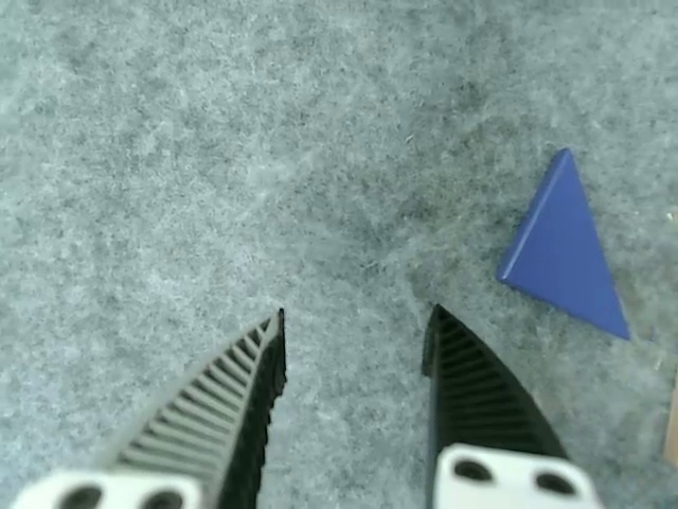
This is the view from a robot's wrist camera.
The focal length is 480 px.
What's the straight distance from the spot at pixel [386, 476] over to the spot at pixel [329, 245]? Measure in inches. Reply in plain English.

The distance of the spot at pixel [386, 476] from the spot at pixel [329, 245] is about 3.4 inches.

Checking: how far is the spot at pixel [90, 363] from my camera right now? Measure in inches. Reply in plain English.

The depth at the spot at pixel [90, 363] is 6.6 inches.

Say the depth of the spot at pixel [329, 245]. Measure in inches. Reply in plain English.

Seen from the camera, the spot at pixel [329, 245] lies at a depth of 6.5 inches.

